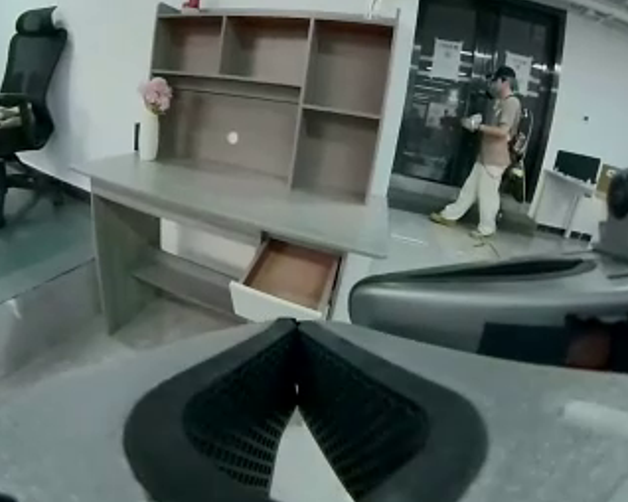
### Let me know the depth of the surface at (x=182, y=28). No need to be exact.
863 mm.

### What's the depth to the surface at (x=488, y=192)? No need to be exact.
2677 mm.

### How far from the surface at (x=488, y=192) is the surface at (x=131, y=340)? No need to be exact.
3045 mm.

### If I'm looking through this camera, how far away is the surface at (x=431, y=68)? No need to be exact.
2976 mm.

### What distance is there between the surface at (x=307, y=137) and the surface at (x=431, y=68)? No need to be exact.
3014 mm.

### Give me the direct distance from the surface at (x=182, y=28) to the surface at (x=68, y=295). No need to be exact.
1153 mm.

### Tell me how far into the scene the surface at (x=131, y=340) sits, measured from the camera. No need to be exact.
1132 mm.

